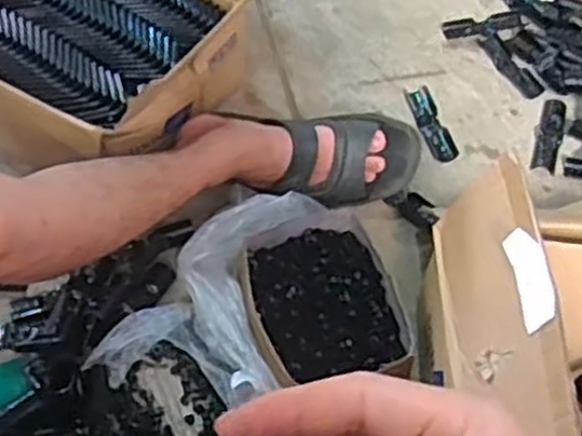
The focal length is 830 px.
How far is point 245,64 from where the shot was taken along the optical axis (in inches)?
44.97

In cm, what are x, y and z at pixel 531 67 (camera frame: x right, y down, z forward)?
(33.9, -21.3, 118.5)

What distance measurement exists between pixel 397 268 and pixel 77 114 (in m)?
0.425

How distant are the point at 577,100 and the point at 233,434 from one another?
3.181 feet

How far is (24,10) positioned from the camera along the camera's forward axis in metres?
1.047

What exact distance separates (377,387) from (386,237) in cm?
76.5

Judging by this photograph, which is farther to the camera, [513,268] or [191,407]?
[191,407]

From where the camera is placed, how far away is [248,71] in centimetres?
113.8

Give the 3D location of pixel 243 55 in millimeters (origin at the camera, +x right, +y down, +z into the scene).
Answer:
(-66, -225, 1147)

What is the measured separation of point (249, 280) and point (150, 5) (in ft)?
1.369

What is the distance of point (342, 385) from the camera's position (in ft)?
0.906

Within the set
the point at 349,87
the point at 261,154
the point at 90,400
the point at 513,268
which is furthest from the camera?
the point at 349,87

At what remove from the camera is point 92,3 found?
1063 millimetres

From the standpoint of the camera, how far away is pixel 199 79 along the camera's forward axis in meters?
0.992

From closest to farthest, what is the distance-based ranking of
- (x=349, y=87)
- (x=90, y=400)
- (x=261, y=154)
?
(x=90, y=400) → (x=261, y=154) → (x=349, y=87)

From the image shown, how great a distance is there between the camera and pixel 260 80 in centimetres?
113.8

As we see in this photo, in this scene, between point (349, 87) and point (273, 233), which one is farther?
point (349, 87)

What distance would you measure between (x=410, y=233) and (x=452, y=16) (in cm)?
40.3

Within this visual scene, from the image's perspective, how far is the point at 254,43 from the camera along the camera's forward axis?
116.9cm

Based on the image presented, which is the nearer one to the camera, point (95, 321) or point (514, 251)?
point (514, 251)

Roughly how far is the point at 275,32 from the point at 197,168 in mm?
406

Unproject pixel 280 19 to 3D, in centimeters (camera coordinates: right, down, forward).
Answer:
(-1.6, -29.2, 122.2)

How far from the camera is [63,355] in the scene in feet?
2.768
